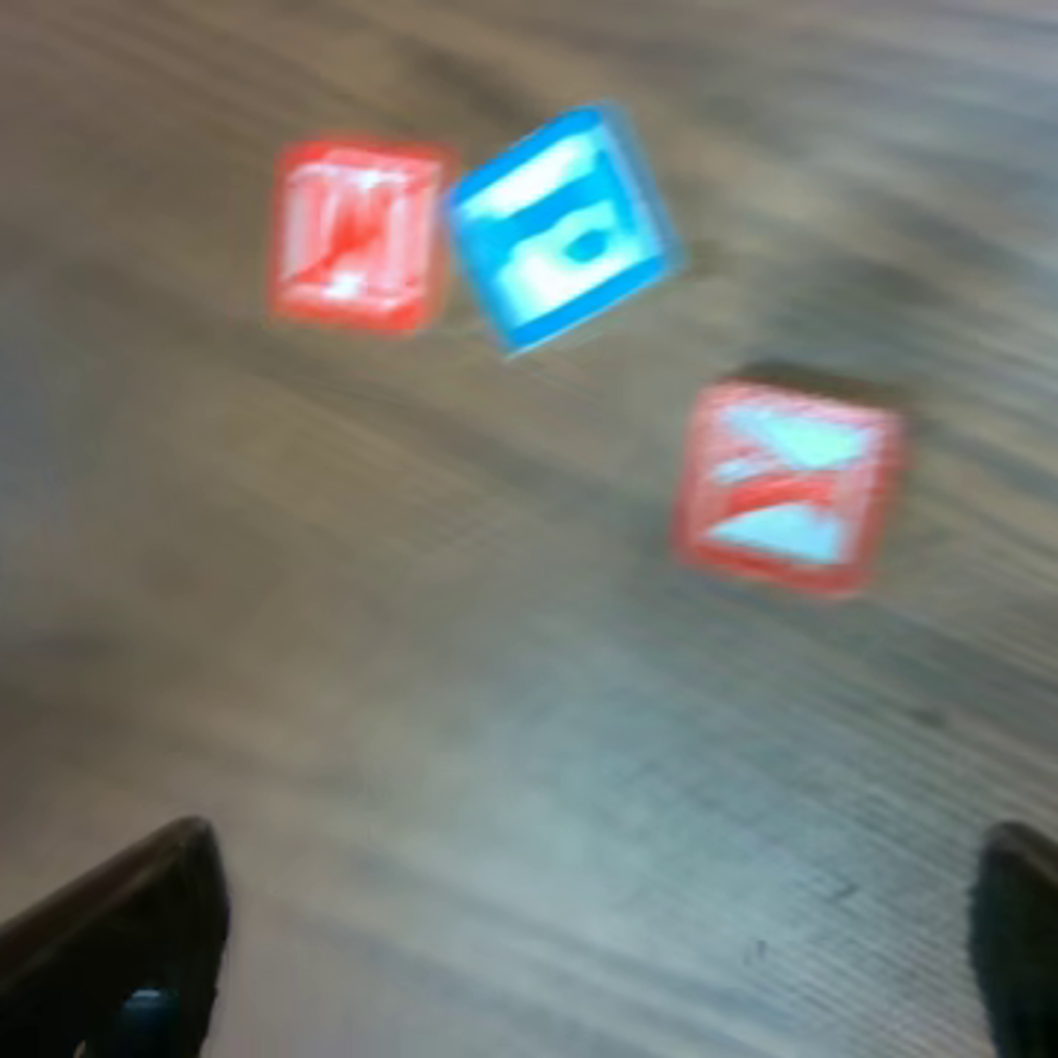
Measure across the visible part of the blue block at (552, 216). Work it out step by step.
True size ~ 3.0 cm
Endpoints: (515, 144), (602, 311)
Size in the image = sqrt((602 - 515)**2 + (311 - 144)**2) = 188 px
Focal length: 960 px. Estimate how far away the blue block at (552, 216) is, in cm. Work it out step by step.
Distance = focal length * true size / size in the image = 960 * 3.0 / 188 = 15.3 cm
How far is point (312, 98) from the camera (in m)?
0.192
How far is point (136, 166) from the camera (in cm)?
20.9
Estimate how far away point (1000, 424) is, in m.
0.164
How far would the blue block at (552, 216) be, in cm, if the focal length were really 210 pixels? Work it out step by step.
Distance = focal length * true size / size in the image = 210 * 3.0 / 188 = 3.4 cm
